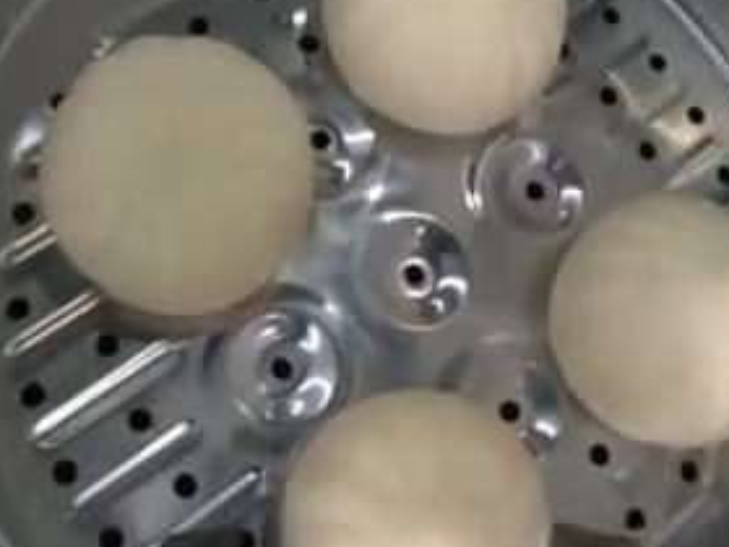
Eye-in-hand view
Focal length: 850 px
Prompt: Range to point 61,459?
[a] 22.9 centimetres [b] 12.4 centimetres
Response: [a] 22.9 centimetres

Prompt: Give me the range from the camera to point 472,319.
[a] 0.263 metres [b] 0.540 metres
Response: [a] 0.263 metres

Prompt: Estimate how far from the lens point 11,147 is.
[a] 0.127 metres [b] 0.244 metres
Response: [b] 0.244 metres

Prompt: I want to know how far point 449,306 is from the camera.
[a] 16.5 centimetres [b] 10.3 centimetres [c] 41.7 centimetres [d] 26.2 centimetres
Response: [d] 26.2 centimetres

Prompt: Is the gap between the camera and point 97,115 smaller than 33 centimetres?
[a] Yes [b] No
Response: [a] Yes

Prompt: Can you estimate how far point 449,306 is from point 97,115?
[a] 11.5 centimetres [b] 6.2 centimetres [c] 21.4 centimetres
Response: [a] 11.5 centimetres

